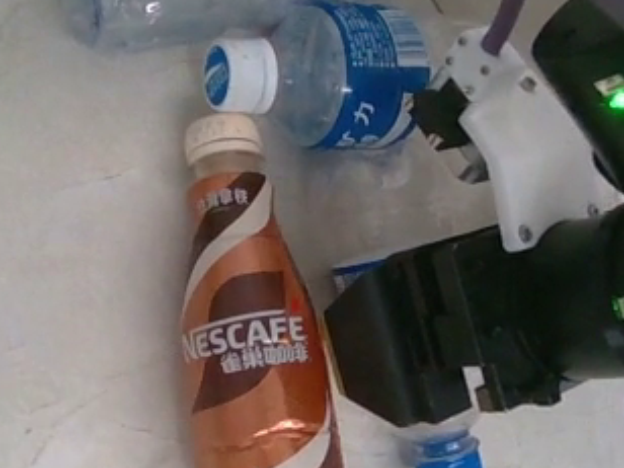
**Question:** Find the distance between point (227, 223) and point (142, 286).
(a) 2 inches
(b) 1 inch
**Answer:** a

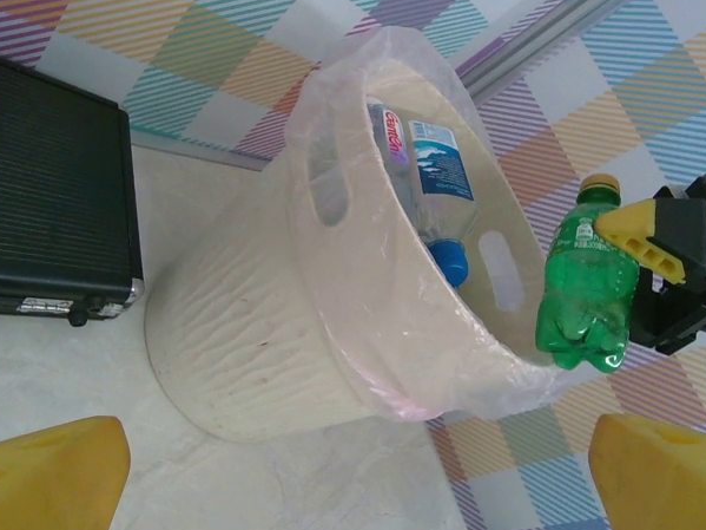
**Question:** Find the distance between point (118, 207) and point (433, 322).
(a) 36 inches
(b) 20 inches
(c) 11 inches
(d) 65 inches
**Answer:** c

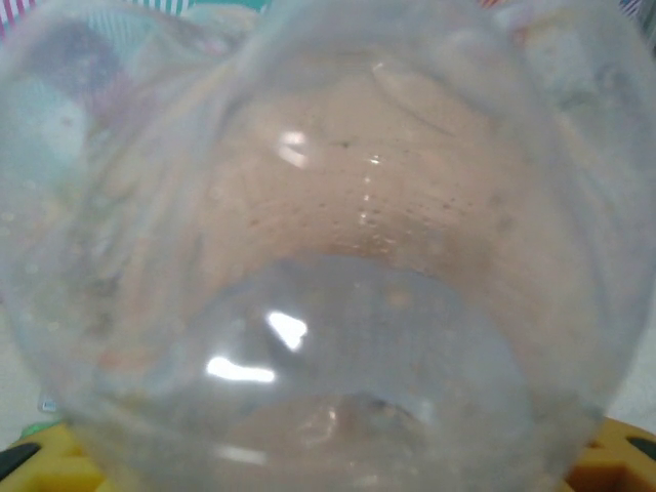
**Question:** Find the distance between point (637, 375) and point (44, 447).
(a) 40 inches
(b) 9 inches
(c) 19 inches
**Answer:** c

